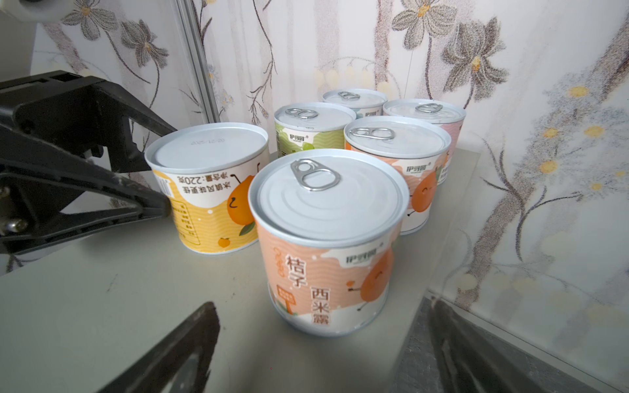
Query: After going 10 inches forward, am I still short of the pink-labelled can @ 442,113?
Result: No.
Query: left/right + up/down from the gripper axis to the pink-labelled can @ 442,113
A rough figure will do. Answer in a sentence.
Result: The sideways and vertical offset from the gripper's axis to the pink-labelled can @ 442,113 is 5 inches to the right and 2 inches up.
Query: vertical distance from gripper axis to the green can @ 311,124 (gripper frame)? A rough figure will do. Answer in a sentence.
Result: For the arm to point straight at the green can @ 311,124, its up/down shift in the gripper's own frame is 2 inches up.
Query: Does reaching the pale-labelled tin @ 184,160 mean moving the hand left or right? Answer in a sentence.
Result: To reach the pale-labelled tin @ 184,160, the hand has to go left.
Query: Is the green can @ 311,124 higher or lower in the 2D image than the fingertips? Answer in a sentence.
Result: In the 2D image, the green can @ 311,124 appears higher than the fingertips.
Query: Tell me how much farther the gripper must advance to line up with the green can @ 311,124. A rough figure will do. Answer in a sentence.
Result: The along-axis distance from the fingertips to the green can @ 311,124 works out to 5 inches.
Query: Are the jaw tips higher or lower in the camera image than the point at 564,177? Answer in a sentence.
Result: The jaw tips are lower in the camera image.
